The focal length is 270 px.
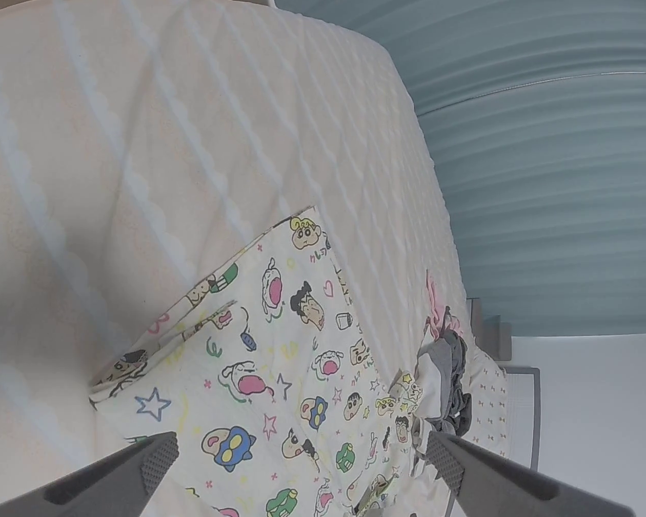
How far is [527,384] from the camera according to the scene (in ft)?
4.548

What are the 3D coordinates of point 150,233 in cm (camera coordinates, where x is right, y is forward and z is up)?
(-13.4, 18.6, 2.4)

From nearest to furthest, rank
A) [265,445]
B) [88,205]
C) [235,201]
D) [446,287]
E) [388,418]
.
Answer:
[88,205] < [265,445] < [235,201] < [388,418] < [446,287]

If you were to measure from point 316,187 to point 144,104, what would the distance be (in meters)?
0.237

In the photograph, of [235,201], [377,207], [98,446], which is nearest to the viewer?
[98,446]

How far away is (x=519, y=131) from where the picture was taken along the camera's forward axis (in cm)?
109.1

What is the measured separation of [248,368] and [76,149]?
0.232m

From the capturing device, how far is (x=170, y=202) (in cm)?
20.5

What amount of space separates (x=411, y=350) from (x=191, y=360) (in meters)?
0.549

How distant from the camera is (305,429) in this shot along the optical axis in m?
0.279

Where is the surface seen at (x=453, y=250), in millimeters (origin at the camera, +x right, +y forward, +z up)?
(644, 1262, 56)

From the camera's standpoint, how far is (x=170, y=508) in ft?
0.438

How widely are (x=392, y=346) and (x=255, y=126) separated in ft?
1.484

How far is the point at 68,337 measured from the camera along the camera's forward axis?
0.401 feet

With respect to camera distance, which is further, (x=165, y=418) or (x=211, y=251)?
(x=211, y=251)

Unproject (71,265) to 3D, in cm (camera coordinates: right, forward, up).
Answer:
(-16.7, 13.4, 0.3)

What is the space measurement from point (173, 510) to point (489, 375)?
5.650 feet

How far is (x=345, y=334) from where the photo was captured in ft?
1.205

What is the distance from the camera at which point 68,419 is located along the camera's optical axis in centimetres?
10.5

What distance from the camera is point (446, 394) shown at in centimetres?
60.3

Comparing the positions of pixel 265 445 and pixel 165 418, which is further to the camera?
pixel 265 445

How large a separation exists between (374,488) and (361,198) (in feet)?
1.760

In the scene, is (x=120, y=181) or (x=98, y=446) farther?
(x=120, y=181)
